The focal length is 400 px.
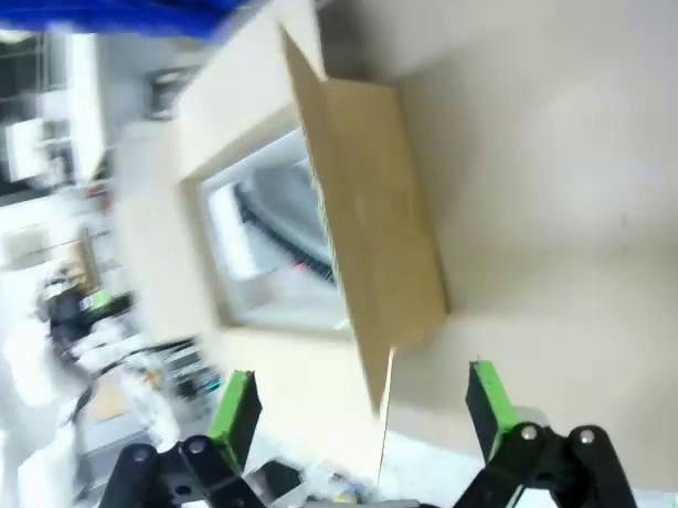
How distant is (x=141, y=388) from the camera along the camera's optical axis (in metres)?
2.226

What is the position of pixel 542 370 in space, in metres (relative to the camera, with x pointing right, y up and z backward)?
(0.197, -0.112, -0.340)

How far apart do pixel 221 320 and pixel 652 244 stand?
0.570m

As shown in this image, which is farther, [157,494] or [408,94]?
[408,94]

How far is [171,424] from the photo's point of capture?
2030mm

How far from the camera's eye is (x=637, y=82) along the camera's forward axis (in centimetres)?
22.4

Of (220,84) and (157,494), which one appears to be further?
(220,84)

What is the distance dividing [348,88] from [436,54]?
0.307 feet

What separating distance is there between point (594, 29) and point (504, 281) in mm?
241

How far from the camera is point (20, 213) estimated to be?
12.694 feet

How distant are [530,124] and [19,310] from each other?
556.1cm

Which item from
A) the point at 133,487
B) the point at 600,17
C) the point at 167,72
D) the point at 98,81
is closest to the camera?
the point at 133,487

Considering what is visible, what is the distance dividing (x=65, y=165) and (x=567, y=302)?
459.0 cm

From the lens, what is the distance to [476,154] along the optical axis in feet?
1.123

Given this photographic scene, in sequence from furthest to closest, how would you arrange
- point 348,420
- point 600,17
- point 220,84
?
1. point 220,84
2. point 348,420
3. point 600,17

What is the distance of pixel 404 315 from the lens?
35.5 cm

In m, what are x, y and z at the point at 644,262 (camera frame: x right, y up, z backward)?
(0.244, -0.005, -0.253)

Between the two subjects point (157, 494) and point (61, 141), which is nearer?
point (157, 494)

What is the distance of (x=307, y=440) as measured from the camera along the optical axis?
41.9cm

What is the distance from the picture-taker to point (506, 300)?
1.163 feet

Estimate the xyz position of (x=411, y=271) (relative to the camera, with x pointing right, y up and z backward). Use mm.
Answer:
(68, -16, -370)

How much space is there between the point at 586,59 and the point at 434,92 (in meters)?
0.150

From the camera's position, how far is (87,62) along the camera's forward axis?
1229 millimetres
